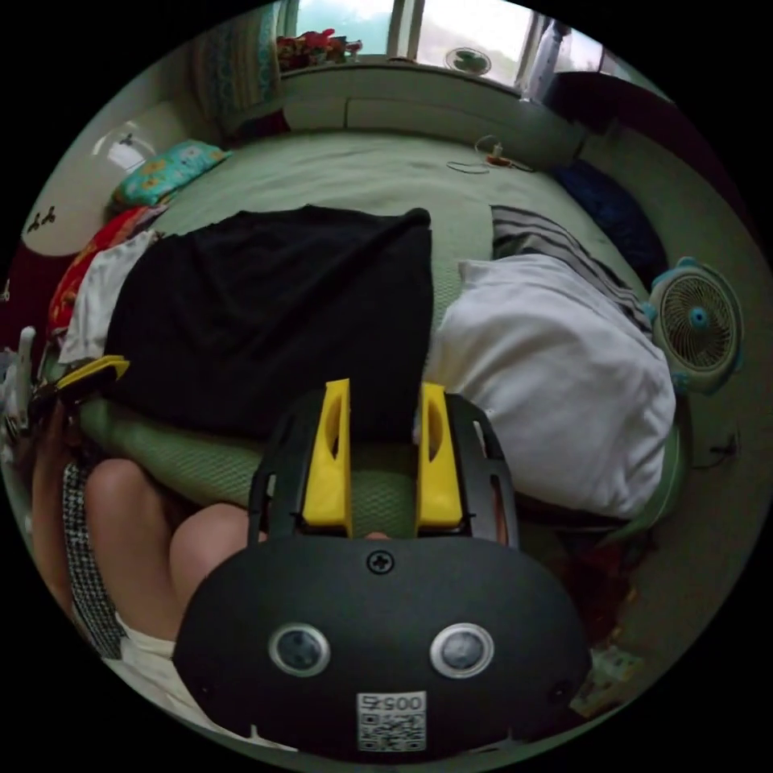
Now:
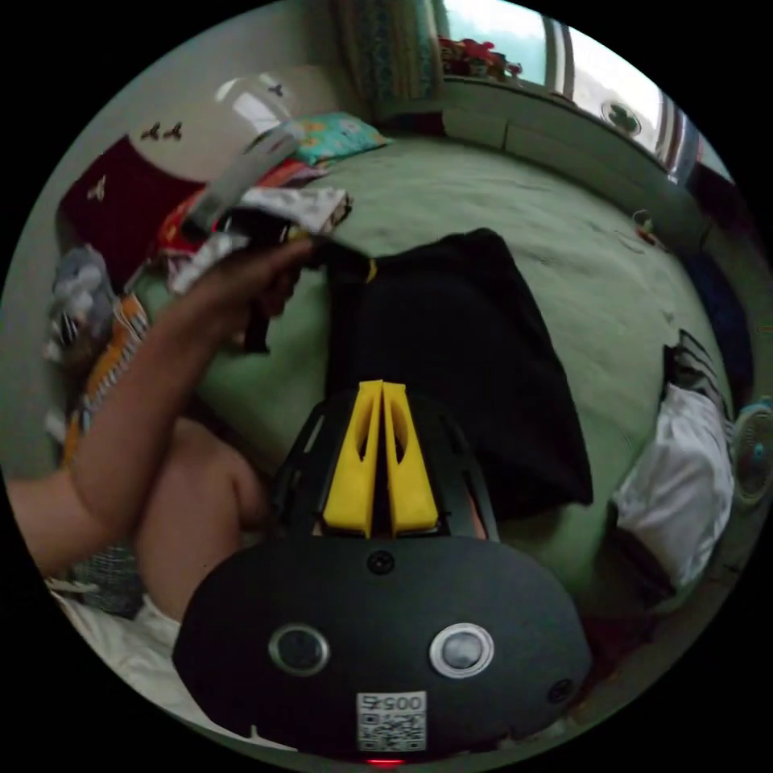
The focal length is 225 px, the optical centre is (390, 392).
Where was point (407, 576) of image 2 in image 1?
on the gripper
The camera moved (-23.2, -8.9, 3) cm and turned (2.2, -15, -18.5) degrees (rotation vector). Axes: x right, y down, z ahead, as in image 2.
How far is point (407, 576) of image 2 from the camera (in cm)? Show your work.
Match in image 1: it moves with the camera, so can't triangulate
Depth: about 4.2 cm
